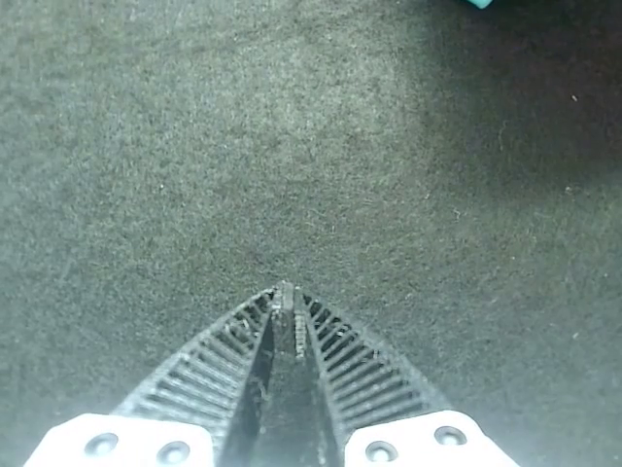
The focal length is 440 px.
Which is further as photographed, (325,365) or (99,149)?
(99,149)

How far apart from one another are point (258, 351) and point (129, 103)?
4.59 inches

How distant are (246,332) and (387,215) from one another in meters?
0.069

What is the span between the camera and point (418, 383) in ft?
0.297

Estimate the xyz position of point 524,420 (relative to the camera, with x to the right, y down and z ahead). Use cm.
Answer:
(6.8, 6.1, 13.8)

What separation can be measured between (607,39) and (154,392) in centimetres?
18.3

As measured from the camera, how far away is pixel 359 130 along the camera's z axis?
0.160 metres

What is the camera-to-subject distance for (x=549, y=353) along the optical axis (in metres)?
0.141

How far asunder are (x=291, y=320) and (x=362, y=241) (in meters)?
0.044

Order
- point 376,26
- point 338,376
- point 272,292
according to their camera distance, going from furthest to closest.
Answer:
1. point 376,26
2. point 272,292
3. point 338,376

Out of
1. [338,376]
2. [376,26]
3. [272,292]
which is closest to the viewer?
[338,376]

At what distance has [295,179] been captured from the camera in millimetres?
159

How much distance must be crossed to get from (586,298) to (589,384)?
1.06 inches

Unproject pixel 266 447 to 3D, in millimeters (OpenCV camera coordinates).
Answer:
(-13, 70, 142)

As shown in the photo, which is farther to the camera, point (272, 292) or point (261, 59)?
point (261, 59)

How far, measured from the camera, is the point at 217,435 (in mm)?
78

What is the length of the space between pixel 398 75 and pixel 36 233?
0.479 ft

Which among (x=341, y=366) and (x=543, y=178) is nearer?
(x=341, y=366)

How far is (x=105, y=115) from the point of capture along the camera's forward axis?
0.171 meters

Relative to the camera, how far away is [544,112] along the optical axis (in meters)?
0.155

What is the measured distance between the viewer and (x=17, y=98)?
0.174 m

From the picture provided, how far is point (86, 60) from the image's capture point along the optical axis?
0.575ft

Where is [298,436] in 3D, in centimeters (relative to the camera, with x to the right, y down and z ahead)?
(-0.2, 6.7, 14.1)
